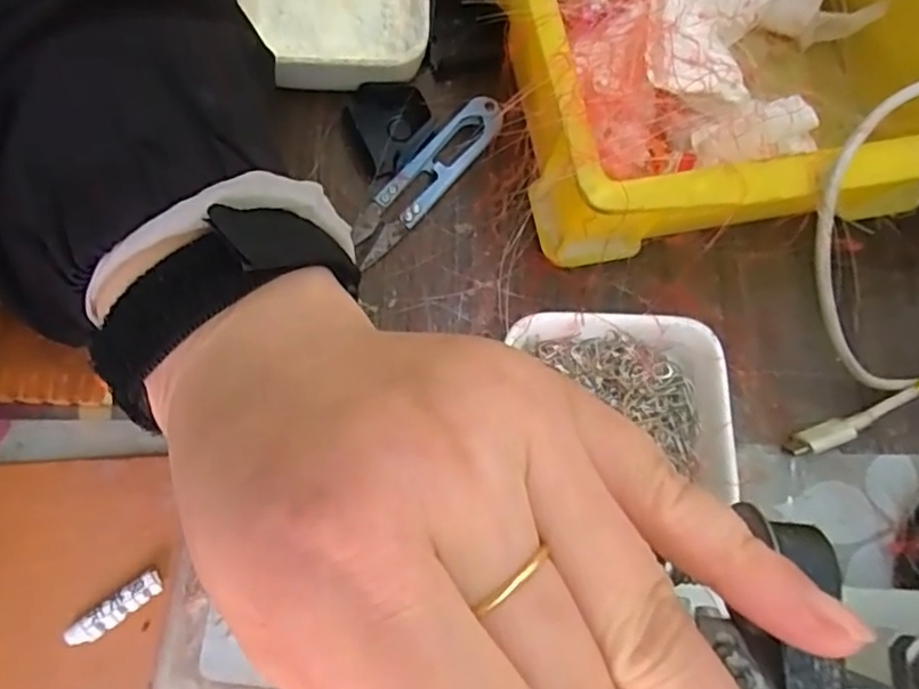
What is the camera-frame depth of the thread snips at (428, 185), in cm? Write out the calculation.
Edge pixels: (355, 254), (502, 107)
Actual span parallel to the image plane: about 9.0 cm
Span in the image = sqrt((502 - 355)^2 + (254 - 107)^2) = 208 px
Focal length: about 660 px
Distance from the camera = focal length * actual span / span in the image = 660 * 9.0 / 208 = 28.6 cm
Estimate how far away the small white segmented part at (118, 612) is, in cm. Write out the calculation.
Edge pixels: (66, 645), (162, 576)
Actual span parallel to the image plane: about 4.2 cm
Span in the image = sqrt((162 - 66)^2 + (645 - 576)^2) = 118 px
Distance from the camera = focal length * actual span / span in the image = 660 * 4.2 / 118 = 23.5 cm
